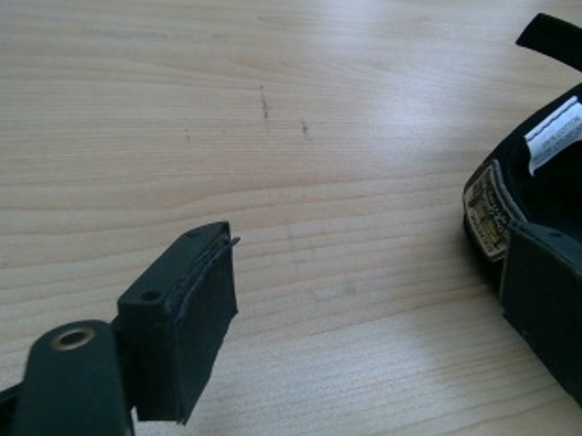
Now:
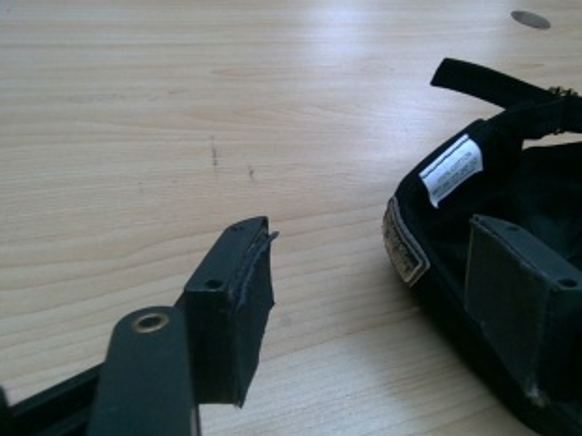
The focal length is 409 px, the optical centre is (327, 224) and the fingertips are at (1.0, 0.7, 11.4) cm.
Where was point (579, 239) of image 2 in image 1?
out of view
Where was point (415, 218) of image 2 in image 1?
[516, 185]
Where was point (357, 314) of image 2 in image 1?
[425, 288]
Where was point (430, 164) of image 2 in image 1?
[536, 126]
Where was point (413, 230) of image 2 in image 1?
[516, 197]
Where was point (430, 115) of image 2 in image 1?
[489, 84]
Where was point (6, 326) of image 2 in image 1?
[48, 273]
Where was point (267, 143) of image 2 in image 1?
[320, 99]
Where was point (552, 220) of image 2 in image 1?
out of view
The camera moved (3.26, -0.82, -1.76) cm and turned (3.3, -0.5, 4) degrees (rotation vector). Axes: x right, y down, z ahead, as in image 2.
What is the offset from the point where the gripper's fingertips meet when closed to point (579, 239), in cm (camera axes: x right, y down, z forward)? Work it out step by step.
Match in image 1: out of view, so can't triangulate
Estimated depth ≈ 23.0 cm
Right of the camera = (x − centre x) × depth / focal length = (579 − 327) × 23.0 / 409 = 14.2 cm
Down from the camera = (y − centre y) × depth / focal length = (239 − 224) × 23.0 / 409 = 0.8 cm
Offset = (right, down, depth) − fingertips = (14.2, 0.8, 23.0) − (1.0, 0.7, 11.4) = (13.2, 0.1, 11.6) cm
Is that point where the fingertips would close? no
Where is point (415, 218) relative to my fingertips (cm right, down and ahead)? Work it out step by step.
Match in image 1: (516, 185)
Lens distortion: small
Without the rotation = (516, 185) rotated by (-3.3, 0.5, -4) degrees = (517, 195)
Shift in x = 517 − 415 = 102 px
Pixels from centre = 517 − 327 = 190 px
Depth = (focal length × move right − pixels from centre × move ahead) / shift = (409 × 3.26 − 190 × (-1.76)) / 102 = (1333.34 − (-334.4)) / 102 = 1667.74 / 102 = 16.4 cm
Right of the camera = (x − centre x) × depth / focal length = (415 − 327) × 16.4 / 409 = 3.5 cm
Down from the camera = (y − centre y) × depth / focal length = (218 − 224) × 16.4 / 409 = -0.2 cm
Offset = (right, down, depth) − fingertips = (3.5, -0.2, 16.4) − (1.0, 0.7, 11.4) = (2.5, -0.9, 5.0) cm
Is that point where the fingertips would close? no
